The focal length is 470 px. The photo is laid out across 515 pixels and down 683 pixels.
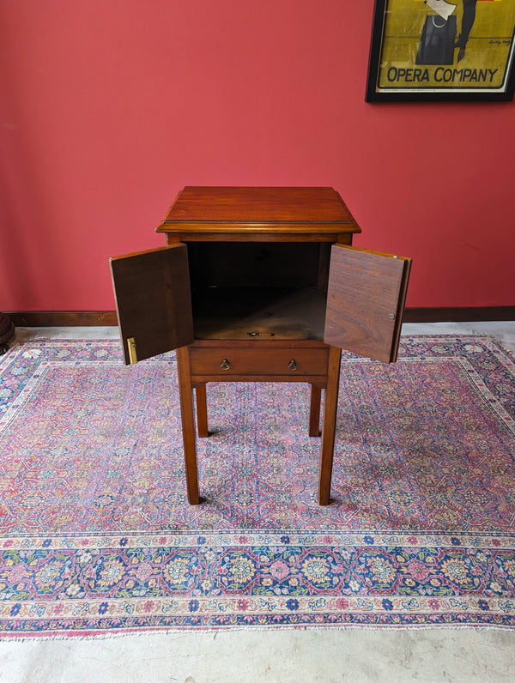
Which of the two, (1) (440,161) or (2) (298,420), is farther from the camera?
(1) (440,161)

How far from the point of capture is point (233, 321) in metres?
1.70

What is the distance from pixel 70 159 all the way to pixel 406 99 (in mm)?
2013

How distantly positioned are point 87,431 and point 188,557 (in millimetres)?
912

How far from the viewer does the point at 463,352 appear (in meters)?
2.93

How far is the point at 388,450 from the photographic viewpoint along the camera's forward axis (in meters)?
2.16

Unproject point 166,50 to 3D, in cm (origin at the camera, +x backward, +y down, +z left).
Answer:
(-257, -161, 50)

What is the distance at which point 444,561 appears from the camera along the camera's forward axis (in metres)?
1.64

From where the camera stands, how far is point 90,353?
9.62 feet

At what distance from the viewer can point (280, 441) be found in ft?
7.27

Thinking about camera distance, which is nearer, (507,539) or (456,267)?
(507,539)

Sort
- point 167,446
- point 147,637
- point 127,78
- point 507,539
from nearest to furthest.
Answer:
1. point 147,637
2. point 507,539
3. point 167,446
4. point 127,78

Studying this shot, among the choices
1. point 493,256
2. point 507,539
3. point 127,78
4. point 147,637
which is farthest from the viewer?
point 493,256

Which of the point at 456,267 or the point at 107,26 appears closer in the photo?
the point at 107,26

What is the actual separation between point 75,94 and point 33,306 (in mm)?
1384

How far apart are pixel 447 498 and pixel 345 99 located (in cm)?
221

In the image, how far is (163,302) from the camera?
4.68ft

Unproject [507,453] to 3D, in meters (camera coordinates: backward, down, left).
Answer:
(-2.12, 0.51, -1.14)

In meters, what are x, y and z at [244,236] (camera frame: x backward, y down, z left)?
(-1.47, -0.33, 0.04)

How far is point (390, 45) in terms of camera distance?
8.39 ft

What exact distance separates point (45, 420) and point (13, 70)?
1.96 m

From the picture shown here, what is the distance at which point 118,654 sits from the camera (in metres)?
1.38

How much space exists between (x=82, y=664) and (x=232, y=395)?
1.41 metres
